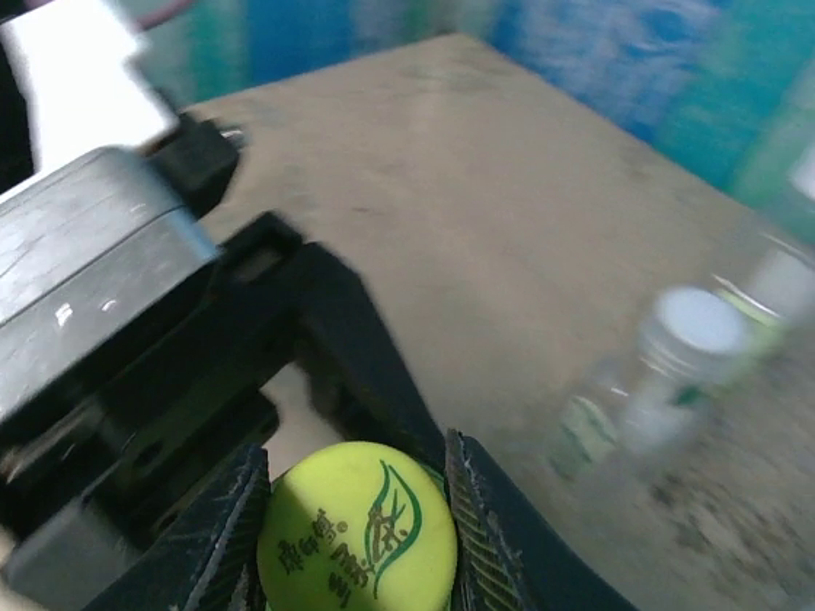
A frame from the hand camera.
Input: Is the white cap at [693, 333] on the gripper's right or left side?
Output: right
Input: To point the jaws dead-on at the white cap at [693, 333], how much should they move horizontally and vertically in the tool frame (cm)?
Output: right: 15.0 cm / down: 6.7 cm
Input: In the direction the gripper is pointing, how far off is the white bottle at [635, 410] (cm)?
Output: approx. 15.7 cm
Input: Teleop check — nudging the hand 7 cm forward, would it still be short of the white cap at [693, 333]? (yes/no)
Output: yes
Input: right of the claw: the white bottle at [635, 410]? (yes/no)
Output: yes
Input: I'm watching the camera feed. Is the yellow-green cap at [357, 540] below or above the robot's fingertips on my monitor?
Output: below
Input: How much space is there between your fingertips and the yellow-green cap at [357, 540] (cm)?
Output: approx. 2.4 cm
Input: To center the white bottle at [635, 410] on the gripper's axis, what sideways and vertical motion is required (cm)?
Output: right: 14.2 cm / down: 12.2 cm
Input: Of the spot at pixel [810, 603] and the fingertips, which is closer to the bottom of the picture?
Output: the spot at pixel [810, 603]
